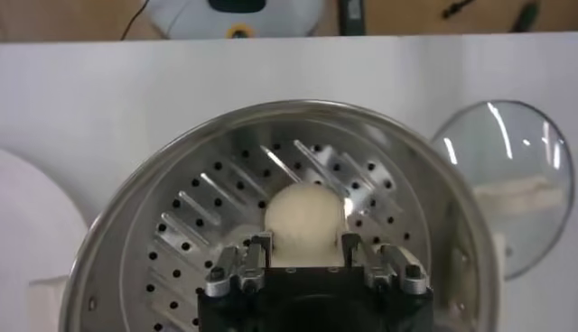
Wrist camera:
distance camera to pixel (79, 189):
36.2 centimetres
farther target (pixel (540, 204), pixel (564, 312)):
Pixel (564, 312)
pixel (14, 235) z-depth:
34.8 centimetres
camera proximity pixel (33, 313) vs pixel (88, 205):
Pixel (33, 313)
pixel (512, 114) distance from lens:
47.1 centimetres
